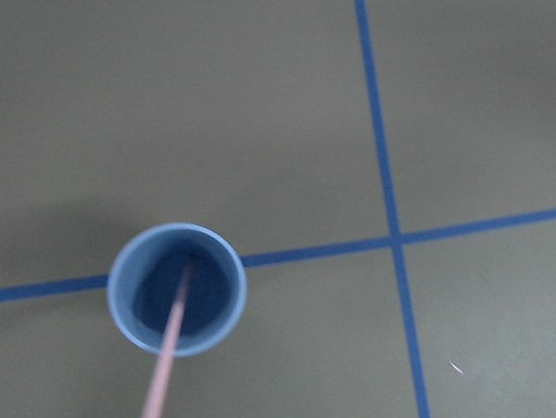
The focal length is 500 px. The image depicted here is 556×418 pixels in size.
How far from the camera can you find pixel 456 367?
0.427 meters

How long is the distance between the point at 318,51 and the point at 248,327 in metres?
0.246

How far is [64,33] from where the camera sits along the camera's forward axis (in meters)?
0.416

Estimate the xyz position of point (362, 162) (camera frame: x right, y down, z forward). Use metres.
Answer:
(0.074, -0.041, 0.439)

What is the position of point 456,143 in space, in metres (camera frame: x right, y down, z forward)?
(0.165, -0.060, 0.456)

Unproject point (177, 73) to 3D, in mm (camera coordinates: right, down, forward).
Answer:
(-83, -112, 425)

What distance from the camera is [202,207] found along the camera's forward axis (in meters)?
0.413

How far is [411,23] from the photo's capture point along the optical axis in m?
0.465

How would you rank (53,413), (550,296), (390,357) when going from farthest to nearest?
(550,296) → (390,357) → (53,413)

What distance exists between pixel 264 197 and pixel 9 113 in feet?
0.680

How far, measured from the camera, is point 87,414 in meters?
0.379

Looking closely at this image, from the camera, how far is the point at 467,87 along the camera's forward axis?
465mm

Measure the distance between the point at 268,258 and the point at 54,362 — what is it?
7.02 inches

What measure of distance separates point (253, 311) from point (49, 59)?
0.257 meters

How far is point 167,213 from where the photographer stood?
40.8 cm

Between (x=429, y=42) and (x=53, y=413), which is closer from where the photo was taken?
(x=53, y=413)

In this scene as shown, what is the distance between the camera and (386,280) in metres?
0.428

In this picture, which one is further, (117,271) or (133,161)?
(133,161)

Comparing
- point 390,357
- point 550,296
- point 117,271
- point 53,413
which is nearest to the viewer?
point 117,271

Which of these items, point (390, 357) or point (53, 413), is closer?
point (53, 413)

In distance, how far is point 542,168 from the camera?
1.527 feet

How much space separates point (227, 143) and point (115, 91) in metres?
0.097

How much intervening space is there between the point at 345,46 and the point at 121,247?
25.9cm
